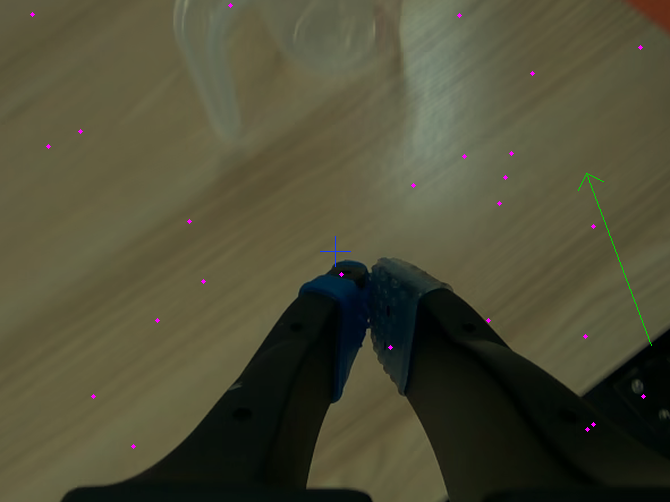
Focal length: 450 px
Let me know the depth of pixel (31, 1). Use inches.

Around 13.0 inches.

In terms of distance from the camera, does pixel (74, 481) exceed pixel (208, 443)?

Yes

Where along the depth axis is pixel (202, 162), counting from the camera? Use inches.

I'd say 10.5 inches.

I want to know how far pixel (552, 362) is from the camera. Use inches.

8.1 inches.

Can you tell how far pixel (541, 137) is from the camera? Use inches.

9.3 inches from the camera.

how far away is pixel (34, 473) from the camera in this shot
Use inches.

I'd estimate 9.0 inches.

